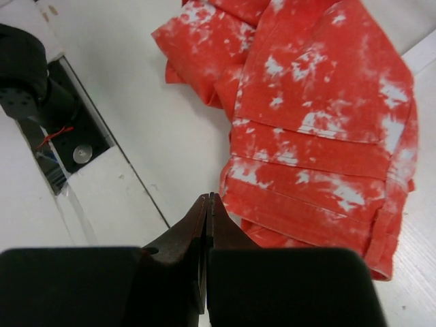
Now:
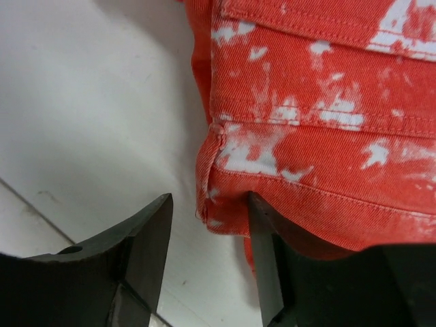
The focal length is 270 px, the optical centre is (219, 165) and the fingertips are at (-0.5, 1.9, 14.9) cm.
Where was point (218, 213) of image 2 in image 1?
[227, 199]
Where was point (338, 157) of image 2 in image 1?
[285, 177]
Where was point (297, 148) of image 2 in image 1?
[266, 172]
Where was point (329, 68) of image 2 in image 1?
[282, 138]
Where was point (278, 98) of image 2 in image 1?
[258, 149]
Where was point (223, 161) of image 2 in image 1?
[231, 173]
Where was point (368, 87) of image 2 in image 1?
[300, 147]
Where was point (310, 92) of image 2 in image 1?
[273, 148]
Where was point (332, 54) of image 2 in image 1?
[284, 133]
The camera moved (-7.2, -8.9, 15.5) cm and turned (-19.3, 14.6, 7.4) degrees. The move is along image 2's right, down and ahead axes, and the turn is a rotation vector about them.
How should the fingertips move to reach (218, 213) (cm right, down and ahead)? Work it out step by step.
Same point in image 1: (227, 199)
Lens distortion: small
With the camera's turn undone = (227, 199) rotated by (19.3, -14.6, -7.4) degrees = (155, 110)
Disparity in y = 110 - 213 = -103 px
Pixels from centre = 110 - 165 = -55 px
Depth = (focal length × move down - pixels from centre × move ahead) / disparity = (270 × (-8.9) - (-55) × 15.5) / (-103) = (-2403 - (-852.5)) / (-103) = -1550.5 / (-103) = 15.1 cm
Right of the camera = (x - centre x) × depth / focal length = (218 - 219) × 15.1 / 270 = -0.1 cm
Down from the camera = (y - centre y) × depth / focal length = (213 - 165) × 15.1 / 270 = 2.7 cm
From the fingertips = (right, down, depth) - fingertips = (-0.1, 2.7, 15.1) - (-0.5, 1.9, 14.9) = (0.4, 0.8, 0.2) cm
Between the fingers? yes
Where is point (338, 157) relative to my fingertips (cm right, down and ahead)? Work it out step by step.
Same point in image 1: (285, 177)
Lens distortion: small
With the camera's turn undone = (285, 177) rotated by (19.3, -14.6, -7.4) degrees = (211, 80)
Disparity in x = 211 - 338 = -127 px
Pixels from centre = 211 - 219 = -8 px
Depth = (focal length × move right - pixels from centre × move ahead) / disparity = (270 × (-7.2) - (-8) × 15.5) / (-127) = (-1944 - (-124)) / (-127) = -1820 / (-127) = 14.3 cm
Right of the camera = (x - centre x) × depth / focal length = (338 - 219) × 14.3 / 270 = 6.3 cm
Down from the camera = (y - centre y) × depth / focal length = (157 - 165) × 14.3 / 270 = -0.4 cm
From the fingertips = (right, down, depth) - fingertips = (6.3, -0.4, 14.3) - (-0.5, 1.9, 14.9) = (6.8, -2.3, -0.6) cm
Between the fingers? no
